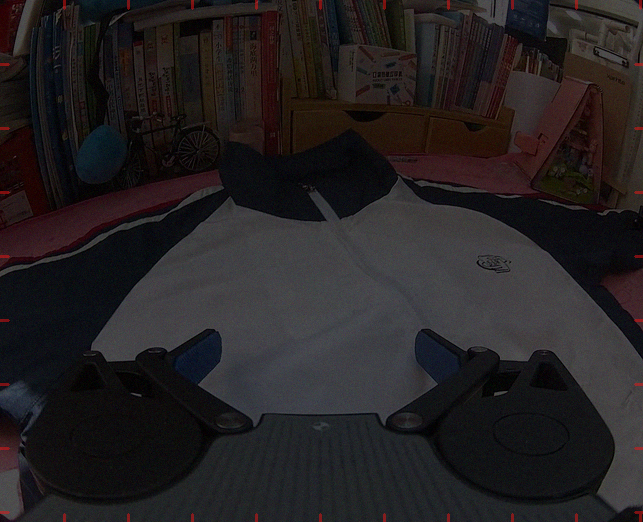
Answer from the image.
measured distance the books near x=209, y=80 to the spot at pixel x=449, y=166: 16.1 inches
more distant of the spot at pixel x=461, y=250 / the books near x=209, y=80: The books near x=209, y=80
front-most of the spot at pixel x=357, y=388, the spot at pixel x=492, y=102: The spot at pixel x=357, y=388
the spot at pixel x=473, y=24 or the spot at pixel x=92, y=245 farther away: The spot at pixel x=473, y=24
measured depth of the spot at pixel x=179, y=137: 14.3 inches
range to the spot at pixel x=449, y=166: 18.3 inches
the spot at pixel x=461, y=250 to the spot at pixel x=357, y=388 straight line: 6.5 inches
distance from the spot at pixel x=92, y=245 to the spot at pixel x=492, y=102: 29.0 inches
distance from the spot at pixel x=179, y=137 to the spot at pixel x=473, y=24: 22.7 inches
